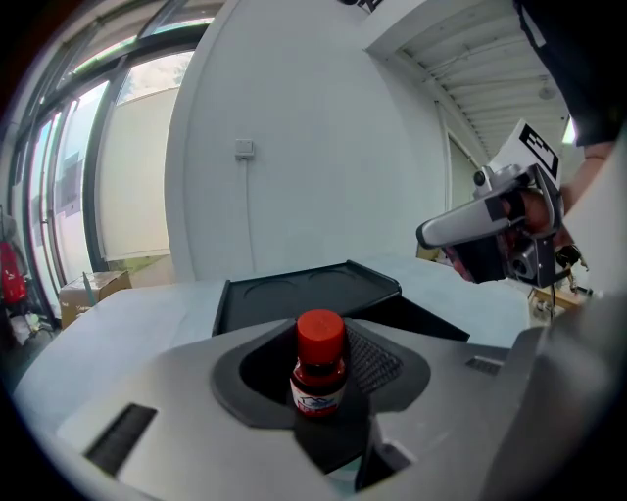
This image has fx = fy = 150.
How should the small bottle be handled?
Grip it gently around its body and keep it upright so nothing spills.
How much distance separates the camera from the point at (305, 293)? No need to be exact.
I'd say 21 cm.
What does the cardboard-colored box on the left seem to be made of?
Cardboard
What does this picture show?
A small bottle with a red cap is held by a gripper in front of a white table with a black tray on it, while a person's hand holds another gripper device on the right.
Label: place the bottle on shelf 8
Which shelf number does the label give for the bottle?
Shelf 8
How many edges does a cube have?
Twelve edges
